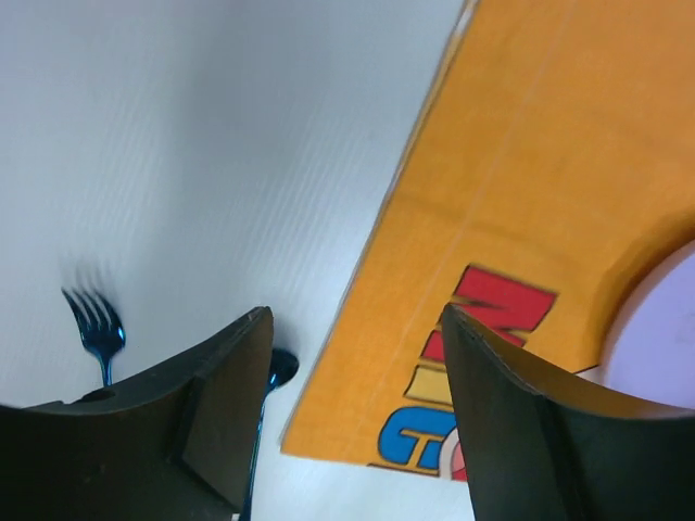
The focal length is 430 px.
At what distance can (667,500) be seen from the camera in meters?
0.045

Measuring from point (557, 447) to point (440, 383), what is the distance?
0.838 feet

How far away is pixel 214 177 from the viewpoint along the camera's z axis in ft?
0.740

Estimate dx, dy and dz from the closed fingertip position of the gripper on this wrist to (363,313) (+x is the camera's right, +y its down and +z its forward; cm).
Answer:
(0.6, 1.4, 12.3)

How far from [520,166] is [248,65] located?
0.535 ft

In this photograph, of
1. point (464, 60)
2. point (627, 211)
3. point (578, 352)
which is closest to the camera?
point (464, 60)

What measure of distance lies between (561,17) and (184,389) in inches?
10.05

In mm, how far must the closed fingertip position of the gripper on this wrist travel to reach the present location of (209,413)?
71

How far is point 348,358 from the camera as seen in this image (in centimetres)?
28.4

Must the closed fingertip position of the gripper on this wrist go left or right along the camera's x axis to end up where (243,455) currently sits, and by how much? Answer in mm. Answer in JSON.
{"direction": "left", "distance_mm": 30}

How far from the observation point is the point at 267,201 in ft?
0.771

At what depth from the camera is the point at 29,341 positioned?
9.55 inches

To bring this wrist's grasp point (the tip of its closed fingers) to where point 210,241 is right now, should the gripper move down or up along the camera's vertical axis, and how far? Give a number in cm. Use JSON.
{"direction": "up", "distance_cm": 3.0}

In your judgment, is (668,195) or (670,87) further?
(668,195)

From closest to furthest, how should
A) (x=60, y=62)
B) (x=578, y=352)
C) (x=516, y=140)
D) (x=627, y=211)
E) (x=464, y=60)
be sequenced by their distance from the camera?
(x=60, y=62) < (x=464, y=60) < (x=516, y=140) < (x=627, y=211) < (x=578, y=352)

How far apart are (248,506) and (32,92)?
29.9cm

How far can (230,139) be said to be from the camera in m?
0.220

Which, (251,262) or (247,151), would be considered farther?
(251,262)

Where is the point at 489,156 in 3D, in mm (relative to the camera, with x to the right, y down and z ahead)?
(79, -61, 246)

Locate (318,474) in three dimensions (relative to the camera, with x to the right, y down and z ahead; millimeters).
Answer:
(-26, 163, 322)

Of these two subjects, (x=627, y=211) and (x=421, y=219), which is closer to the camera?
(x=421, y=219)

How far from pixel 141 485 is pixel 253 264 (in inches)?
7.42

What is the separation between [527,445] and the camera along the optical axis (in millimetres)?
73

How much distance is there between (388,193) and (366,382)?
133mm

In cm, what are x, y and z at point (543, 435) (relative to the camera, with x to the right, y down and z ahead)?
(3.0, 2.7, 6.6)

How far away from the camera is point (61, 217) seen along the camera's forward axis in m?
0.220

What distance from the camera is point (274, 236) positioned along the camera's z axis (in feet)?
0.799
